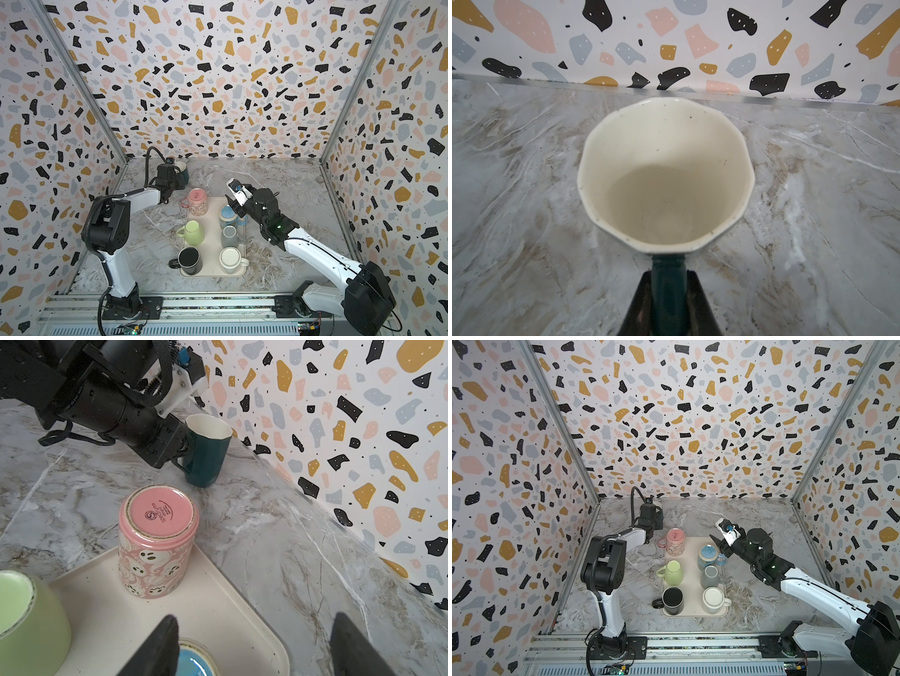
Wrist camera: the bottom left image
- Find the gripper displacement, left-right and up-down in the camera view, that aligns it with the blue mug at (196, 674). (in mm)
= left: 44 / down: 125
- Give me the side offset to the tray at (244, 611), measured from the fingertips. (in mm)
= left: 13
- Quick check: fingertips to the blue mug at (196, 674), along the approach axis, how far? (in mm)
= 52
